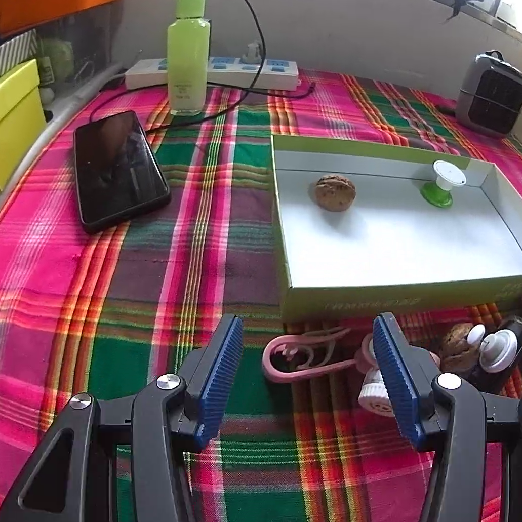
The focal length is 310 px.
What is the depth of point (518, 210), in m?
0.258
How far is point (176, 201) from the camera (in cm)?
22.2
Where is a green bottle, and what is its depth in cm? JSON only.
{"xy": [187, 35], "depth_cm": 25.1}
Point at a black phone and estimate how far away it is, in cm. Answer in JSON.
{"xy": [120, 179], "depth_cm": 21.4}
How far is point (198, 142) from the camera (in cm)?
28.1
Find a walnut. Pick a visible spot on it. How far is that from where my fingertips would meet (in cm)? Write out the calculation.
Where the fingertips would meet: at (306, 322), depth ≈ 13.1 cm
Walnut: at (333, 188), depth ≈ 22.6 cm
Forward = object depth - fingertip depth = 22.6 - 13.1 = 9.5 cm
Right of the fingertips ≈ 2.0 cm
Down from the fingertips ≈ -7.4 cm
Straight-line distance = √(forward² + right² + down²) = √(9.5² + 2.0² + (-7.4)²) = 12.2 cm
